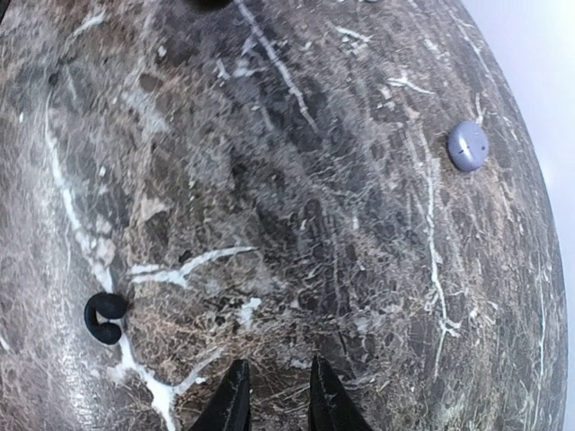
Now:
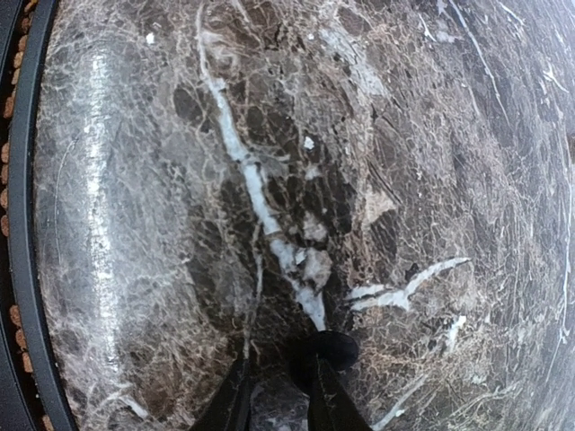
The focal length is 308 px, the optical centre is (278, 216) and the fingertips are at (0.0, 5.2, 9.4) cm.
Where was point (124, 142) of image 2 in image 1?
[4, 180]
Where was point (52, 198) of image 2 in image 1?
out of view
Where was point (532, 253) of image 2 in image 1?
[359, 244]
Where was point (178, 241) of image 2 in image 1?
[26, 234]
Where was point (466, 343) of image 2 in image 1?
[268, 324]
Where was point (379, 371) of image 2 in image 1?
[166, 335]
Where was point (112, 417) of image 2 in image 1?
out of view
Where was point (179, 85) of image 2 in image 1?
[33, 145]
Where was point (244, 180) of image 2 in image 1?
[62, 197]
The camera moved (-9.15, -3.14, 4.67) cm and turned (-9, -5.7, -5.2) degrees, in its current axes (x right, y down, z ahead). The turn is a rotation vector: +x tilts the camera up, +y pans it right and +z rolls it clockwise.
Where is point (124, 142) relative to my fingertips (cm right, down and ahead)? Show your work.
Same point in image 1: (4, 180)
Lens distortion: too large to triangulate
Estimated depth: about 9.0 cm
Right of the camera: about -5.1 cm
Down from the camera: about -2.4 cm
From the fingertips = (right, down, depth) - fingertips = (-5.1, -2.4, 9.0) - (0.0, 5.2, 9.4) = (-5.1, -7.6, -0.4) cm
Between the fingers? no
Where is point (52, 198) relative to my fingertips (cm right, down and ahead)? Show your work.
Same point in image 1: out of view, so can't triangulate
Estimated depth: about 8.2 cm
Right of the camera: about -7.4 cm
Down from the camera: about -0.6 cm
From the fingertips = (right, down, depth) - fingertips = (-7.4, -0.6, 8.2) - (0.0, 5.2, 9.4) = (-7.4, -5.8, -1.2) cm
Between the fingers? no
